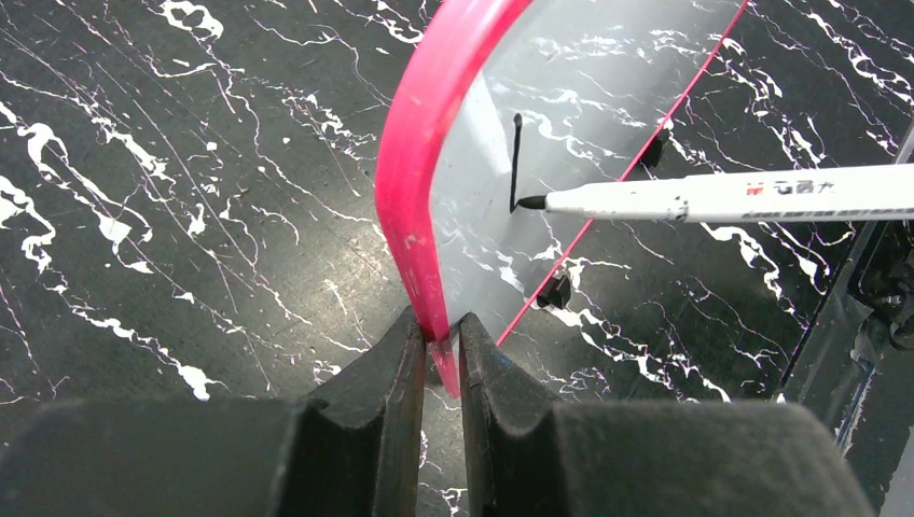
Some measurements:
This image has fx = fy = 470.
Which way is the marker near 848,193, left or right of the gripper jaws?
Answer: Right.
